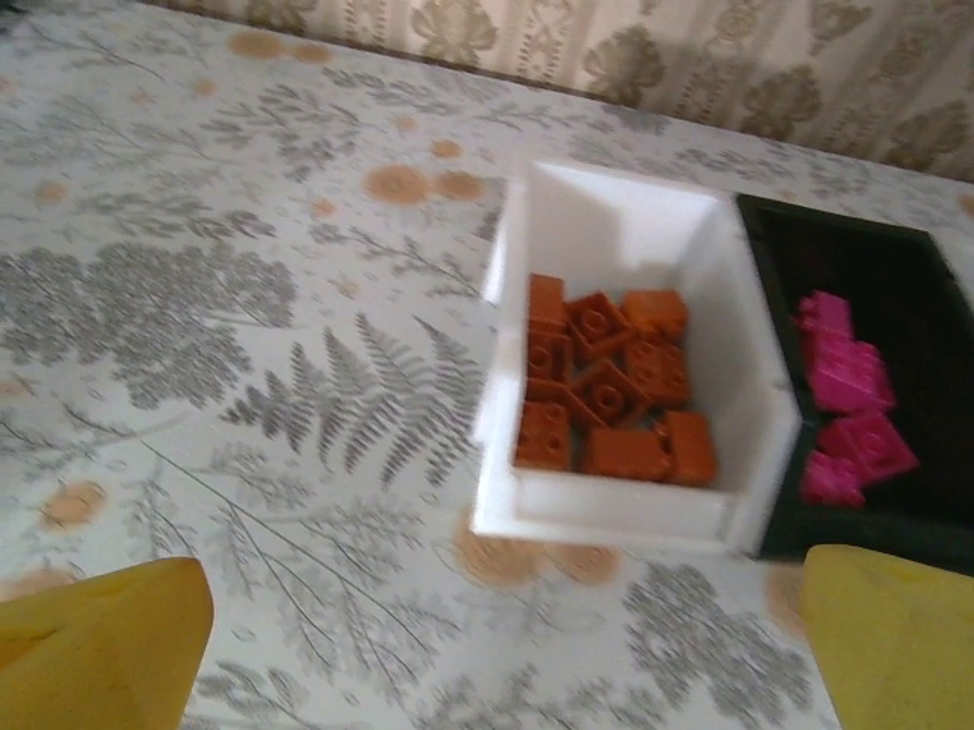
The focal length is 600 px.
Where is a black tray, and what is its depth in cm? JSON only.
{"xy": [910, 311], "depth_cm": 32.1}
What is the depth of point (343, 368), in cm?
29.8
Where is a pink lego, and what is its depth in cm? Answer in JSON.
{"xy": [863, 440], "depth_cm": 30.5}
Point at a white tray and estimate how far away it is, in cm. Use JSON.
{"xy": [603, 228], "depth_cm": 32.3}
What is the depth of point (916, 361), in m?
0.31
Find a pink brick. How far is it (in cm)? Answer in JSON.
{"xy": [824, 312], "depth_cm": 34.0}
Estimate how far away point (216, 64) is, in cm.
42.3
